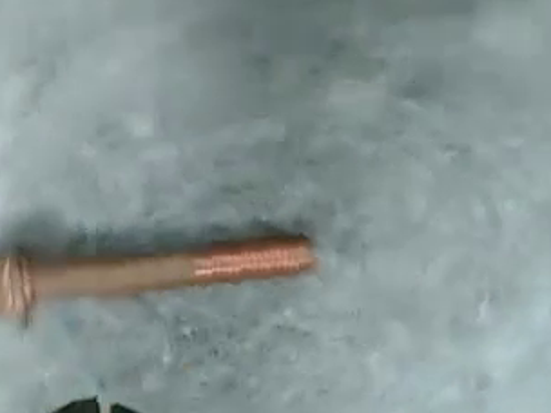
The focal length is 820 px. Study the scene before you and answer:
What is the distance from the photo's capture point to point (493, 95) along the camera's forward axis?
19.4 cm

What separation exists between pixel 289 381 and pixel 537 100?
87 millimetres

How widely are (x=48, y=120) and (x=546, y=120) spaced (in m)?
0.111

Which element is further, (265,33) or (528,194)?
(528,194)

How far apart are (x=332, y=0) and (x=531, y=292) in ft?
0.285

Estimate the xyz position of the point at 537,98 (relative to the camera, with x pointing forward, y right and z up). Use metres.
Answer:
(0.196, 0.057, 0.023)

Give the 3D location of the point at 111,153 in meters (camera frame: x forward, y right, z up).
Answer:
(0.182, -0.037, 0.012)

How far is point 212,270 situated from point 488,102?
0.071 m

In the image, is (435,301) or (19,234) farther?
(435,301)

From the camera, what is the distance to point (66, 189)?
183 millimetres

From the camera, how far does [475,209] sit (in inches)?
7.93

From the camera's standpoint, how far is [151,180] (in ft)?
0.610

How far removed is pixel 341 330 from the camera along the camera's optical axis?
20.6 centimetres

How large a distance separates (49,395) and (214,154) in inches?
2.92

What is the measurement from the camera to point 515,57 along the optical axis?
19.2 centimetres

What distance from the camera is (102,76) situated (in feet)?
0.581

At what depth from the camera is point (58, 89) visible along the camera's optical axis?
6.95 inches

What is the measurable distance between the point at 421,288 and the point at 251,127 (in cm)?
5.9

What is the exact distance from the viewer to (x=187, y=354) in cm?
20.1

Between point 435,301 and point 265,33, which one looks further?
point 435,301

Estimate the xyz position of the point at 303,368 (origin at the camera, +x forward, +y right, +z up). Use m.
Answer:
(0.207, 0.007, -0.041)
